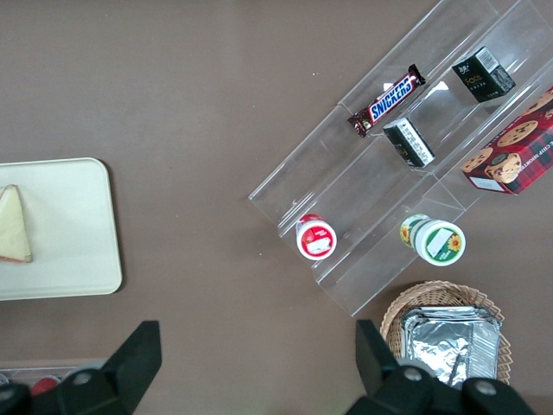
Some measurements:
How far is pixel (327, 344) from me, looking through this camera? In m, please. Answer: Maybe 0.667 m.
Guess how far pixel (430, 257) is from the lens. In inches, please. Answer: It's 15.5 in away.
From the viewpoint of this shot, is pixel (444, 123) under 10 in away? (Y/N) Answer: N
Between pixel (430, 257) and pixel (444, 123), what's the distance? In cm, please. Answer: Around 30.5 cm.
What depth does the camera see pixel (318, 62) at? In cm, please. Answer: Estimated at 58.8 cm.
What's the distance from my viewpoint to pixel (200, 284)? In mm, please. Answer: 650 mm.
